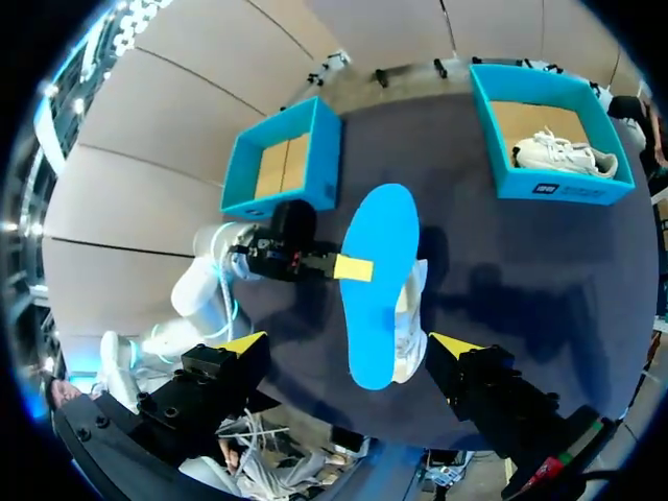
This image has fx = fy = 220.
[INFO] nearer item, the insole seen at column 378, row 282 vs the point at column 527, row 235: the insole seen at column 378, row 282
